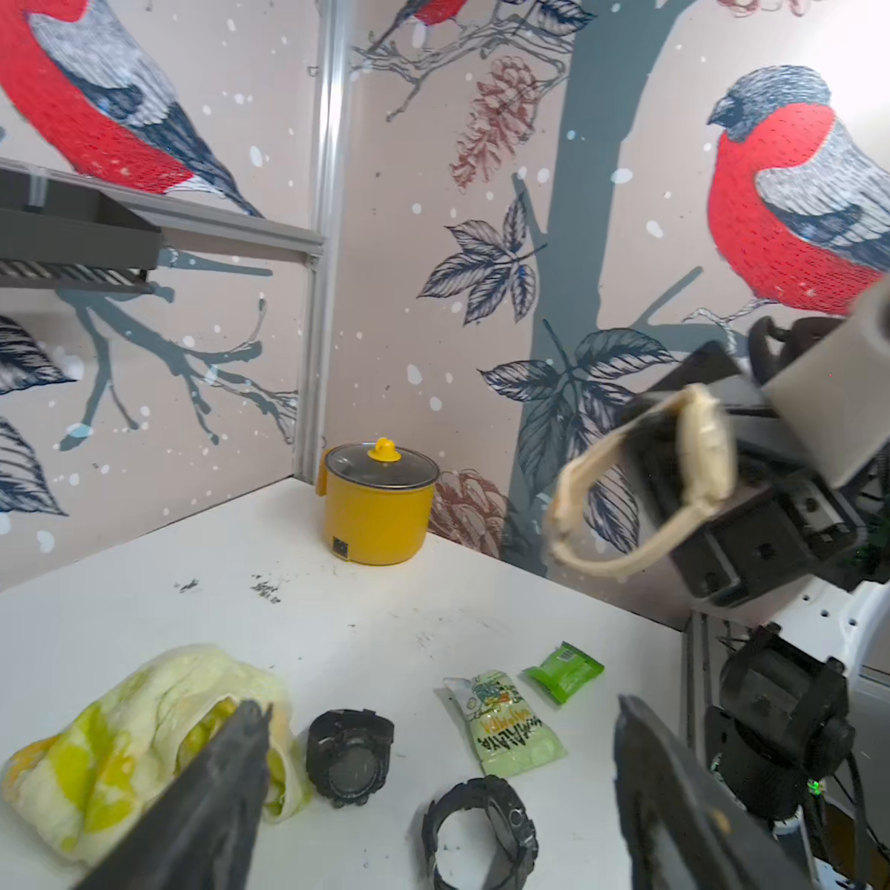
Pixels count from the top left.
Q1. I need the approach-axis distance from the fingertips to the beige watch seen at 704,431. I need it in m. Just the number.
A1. 0.079

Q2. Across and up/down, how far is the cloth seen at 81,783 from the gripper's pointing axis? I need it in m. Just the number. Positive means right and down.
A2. -0.250, +0.275

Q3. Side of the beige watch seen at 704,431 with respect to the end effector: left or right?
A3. right

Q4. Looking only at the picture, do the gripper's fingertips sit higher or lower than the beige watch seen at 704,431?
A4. lower

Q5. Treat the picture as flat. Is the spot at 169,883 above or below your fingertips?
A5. below

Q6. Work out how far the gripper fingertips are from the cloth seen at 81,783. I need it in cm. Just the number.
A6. 40.0

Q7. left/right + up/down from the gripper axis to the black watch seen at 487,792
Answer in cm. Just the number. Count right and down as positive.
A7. +3.9, +31.7

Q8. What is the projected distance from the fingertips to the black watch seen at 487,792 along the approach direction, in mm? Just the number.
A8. 165

